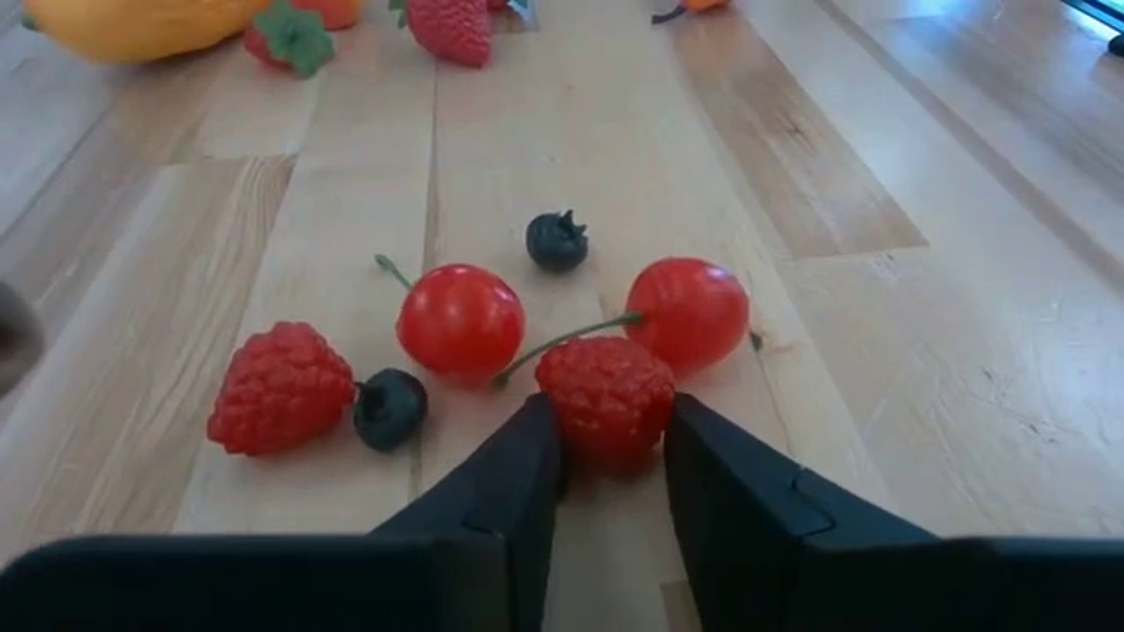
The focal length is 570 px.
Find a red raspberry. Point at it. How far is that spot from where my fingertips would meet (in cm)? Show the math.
Where the fingertips would meet: pixel (618, 421), depth ≈ 11.0 cm
Red raspberry: pixel (287, 394), depth ≈ 10.4 cm
Ahead = object depth − fingertip depth = 10.4 − 11.0 = -0.6 cm
Right of the fingertips ≈ -6.1 cm
Down from the fingertips ≈ -0.6 cm
Total distance = √(ahead² + right² + down²) = √((-0.6)² + (-6.1)² + (-0.6)²) = 6.2 cm
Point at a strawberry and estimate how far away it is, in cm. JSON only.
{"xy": [287, 37], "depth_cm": 21.4}
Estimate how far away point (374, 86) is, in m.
0.21
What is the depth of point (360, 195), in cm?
16.9
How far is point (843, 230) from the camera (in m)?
0.15
